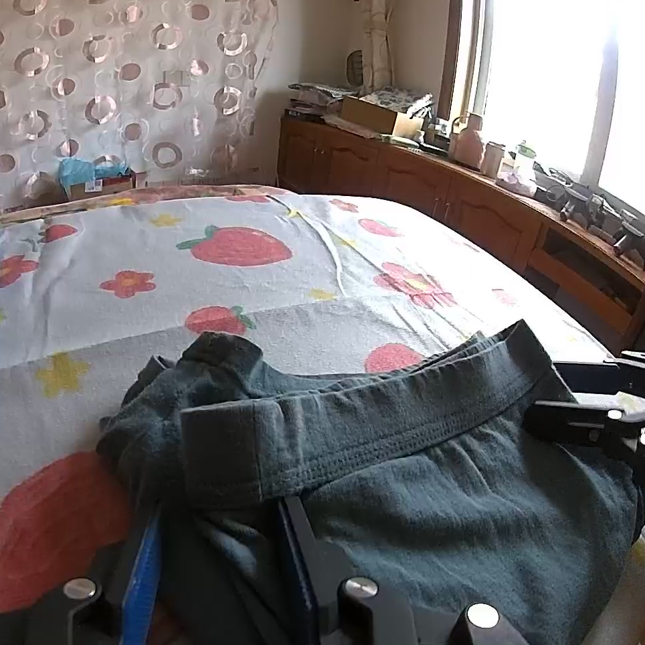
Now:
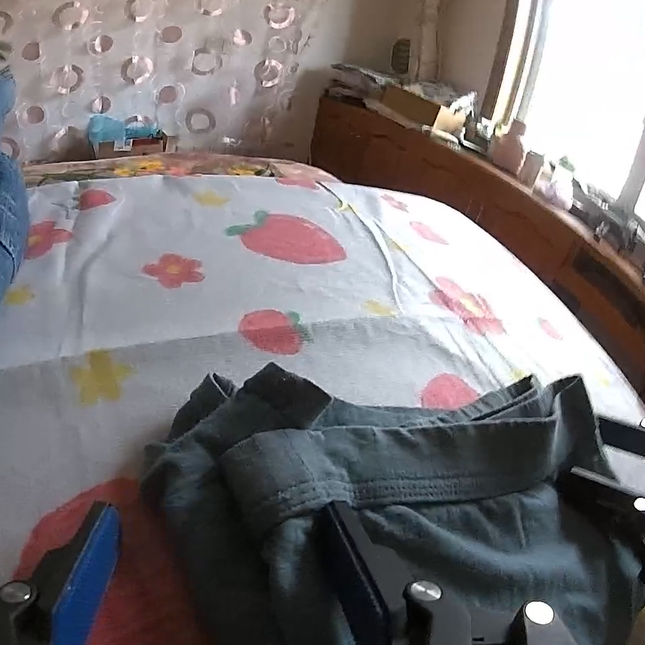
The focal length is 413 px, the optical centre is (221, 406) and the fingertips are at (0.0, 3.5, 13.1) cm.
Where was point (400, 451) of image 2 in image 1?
[341, 419]
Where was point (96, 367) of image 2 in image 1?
[58, 367]
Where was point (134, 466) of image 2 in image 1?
[91, 441]
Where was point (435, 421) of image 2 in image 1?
[375, 380]
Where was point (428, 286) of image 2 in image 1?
[374, 271]
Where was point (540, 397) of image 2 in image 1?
[480, 343]
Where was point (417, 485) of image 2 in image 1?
[361, 451]
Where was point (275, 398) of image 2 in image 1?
[210, 357]
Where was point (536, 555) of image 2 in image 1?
[498, 497]
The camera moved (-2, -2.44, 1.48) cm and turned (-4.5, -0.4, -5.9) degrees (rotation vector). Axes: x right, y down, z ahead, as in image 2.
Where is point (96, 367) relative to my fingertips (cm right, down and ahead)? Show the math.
Same point in image 1: (58, 367)
Lens distortion: too large to triangulate
Estimated depth ≈ 16.6 cm
Right of the camera ≈ -5.2 cm
Down from the camera ≈ -1.6 cm
Offset = (right, down, depth) − fingertips = (-5.2, -1.6, 16.6) − (0.0, 3.5, 13.1) = (-5.2, -5.1, 3.5) cm
Would the fingertips close on that exact spot? no
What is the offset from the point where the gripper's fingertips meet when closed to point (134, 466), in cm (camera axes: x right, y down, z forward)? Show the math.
Same point in image 1: (91, 441)
Lens distortion: small
With the camera's turn undone = (91, 441) rotated by (4.5, 0.4, 5.9) degrees = (93, 395)
Parallax in y = 395 − 466 = -71 px
Pixels from centre = 395 − 406 = -11 px
Depth = (focal length × move down − pixels from centre × move ahead) / parallax = (413 × (-2.44) − (-11) × 1.48) / (-71) = (-1007.72 − (-16.28)) / (-71) = -991.44 / (-71) = 14.0 cm
Right of the camera = (x − centre x) × depth / focal length = (134 − 221) × 14.0 / 413 = -2.9 cm
Down from the camera = (y − centre y) × depth / focal length = (466 − 406) × 14.0 / 413 = 2.0 cm
Offset = (right, down, depth) − fingertips = (-2.9, 2.0, 14.0) − (0.0, 3.5, 13.1) = (-2.9, -1.5, 0.9) cm
Would the fingertips close on that exact spot? maybe
